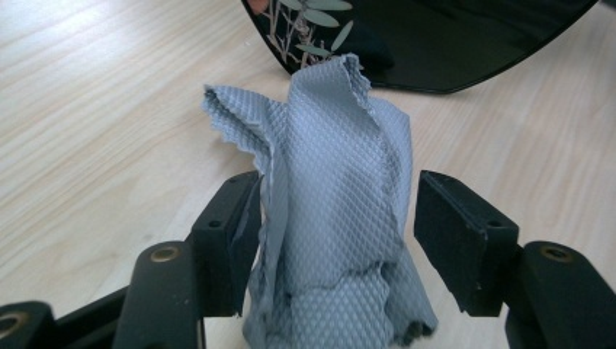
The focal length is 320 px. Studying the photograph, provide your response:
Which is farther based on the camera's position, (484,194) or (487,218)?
(484,194)

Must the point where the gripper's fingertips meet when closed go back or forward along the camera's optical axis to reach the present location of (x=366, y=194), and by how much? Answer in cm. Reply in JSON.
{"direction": "back", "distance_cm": 2.1}

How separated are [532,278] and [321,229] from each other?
0.052m

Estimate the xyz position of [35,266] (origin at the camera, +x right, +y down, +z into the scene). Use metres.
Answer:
(-0.114, 0.038, 0.131)

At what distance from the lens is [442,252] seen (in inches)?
3.27

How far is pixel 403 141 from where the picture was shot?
0.328ft

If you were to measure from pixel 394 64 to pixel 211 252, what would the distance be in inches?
6.30

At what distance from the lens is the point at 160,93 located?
174 millimetres

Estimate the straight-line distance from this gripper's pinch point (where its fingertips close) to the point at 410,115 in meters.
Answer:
0.107

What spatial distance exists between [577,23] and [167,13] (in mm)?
324

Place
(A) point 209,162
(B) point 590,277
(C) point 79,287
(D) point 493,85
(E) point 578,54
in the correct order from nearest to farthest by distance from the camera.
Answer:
(B) point 590,277
(C) point 79,287
(A) point 209,162
(D) point 493,85
(E) point 578,54

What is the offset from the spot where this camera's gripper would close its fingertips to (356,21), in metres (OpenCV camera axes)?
(0.015, -0.087, 0.049)

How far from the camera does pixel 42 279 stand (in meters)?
0.129

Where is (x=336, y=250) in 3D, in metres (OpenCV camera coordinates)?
(0.008, 0.022, 0.092)

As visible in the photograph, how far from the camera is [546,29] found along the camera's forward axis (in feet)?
0.526

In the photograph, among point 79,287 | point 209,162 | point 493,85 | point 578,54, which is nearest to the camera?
point 79,287

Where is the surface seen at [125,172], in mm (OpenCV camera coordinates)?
(-89, -1, 153)

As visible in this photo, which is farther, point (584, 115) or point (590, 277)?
point (584, 115)

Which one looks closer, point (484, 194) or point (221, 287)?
point (221, 287)

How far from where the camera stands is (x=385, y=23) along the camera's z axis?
0.541 ft

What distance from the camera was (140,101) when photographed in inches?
6.70

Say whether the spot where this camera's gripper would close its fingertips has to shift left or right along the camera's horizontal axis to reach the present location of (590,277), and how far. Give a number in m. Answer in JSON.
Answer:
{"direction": "right", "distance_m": 0.043}

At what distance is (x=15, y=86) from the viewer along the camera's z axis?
0.162 m

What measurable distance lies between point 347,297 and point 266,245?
27 mm

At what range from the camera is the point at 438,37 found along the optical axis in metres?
0.172

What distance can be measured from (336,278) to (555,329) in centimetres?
5.1

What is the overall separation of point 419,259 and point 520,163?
0.097 m
